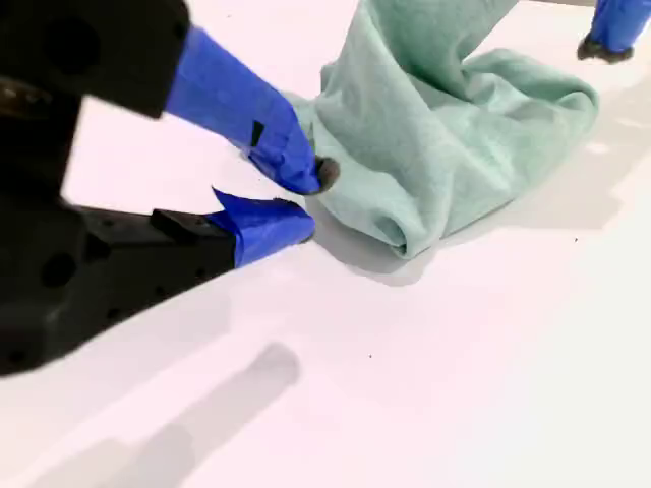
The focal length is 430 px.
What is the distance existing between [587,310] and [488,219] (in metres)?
0.056

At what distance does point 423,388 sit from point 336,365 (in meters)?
0.027

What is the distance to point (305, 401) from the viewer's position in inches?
5.02

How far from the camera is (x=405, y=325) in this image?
14.7 cm

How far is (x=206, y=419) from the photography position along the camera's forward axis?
0.125 m

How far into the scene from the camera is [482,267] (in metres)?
0.166

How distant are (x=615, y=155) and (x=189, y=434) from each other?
0.229 metres

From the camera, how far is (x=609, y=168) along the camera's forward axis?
21.5 centimetres

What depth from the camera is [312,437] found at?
120 mm

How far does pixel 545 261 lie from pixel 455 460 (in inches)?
3.49

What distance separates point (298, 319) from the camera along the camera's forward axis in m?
0.150

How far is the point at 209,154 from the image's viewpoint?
0.240 meters

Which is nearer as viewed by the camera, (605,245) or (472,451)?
(472,451)

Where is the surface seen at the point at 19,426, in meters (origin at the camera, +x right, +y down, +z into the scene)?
(-0.092, 0.059, 0.126)

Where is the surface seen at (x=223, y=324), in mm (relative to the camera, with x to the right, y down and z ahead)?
(-43, 34, 150)

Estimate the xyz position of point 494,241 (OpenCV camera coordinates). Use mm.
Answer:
(59, 3, 177)

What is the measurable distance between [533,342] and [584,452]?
35 mm

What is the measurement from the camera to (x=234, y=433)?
0.398 ft
